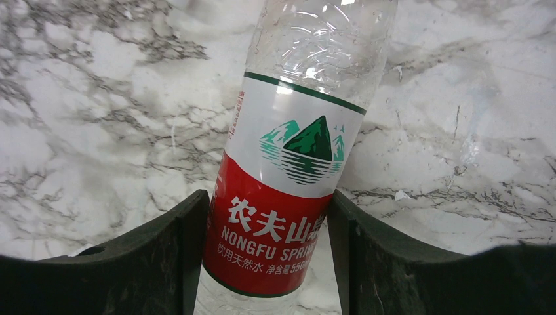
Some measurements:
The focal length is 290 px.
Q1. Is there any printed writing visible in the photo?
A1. Yes, there is.

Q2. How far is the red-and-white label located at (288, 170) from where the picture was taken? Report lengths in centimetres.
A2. 10.8 cm

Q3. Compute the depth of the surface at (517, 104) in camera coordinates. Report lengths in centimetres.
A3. 18.6 cm

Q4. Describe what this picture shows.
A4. A clear plastic Nongfu Spring water bottle with a red and white label is between two black gripper fingers, with a white and grey marble-patterned surface behind it.

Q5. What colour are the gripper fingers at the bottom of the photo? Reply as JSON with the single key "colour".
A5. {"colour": "black"}

